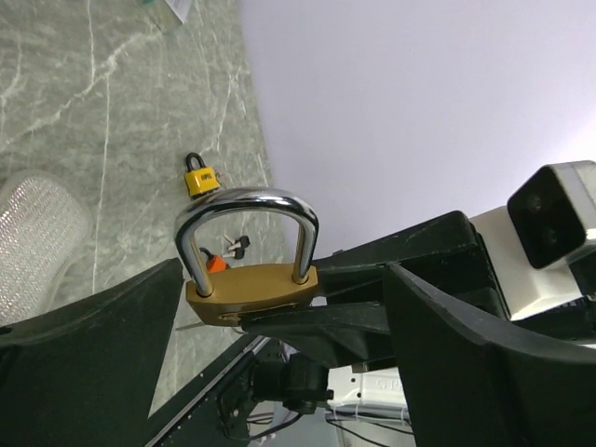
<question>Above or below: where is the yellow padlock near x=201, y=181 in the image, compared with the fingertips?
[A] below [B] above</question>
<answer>B</answer>
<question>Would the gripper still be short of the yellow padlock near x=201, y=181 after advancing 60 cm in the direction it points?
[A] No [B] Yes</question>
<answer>A</answer>
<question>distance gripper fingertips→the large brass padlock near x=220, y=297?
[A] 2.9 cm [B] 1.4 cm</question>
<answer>A</answer>
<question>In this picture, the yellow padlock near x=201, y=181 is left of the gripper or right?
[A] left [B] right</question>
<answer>A</answer>
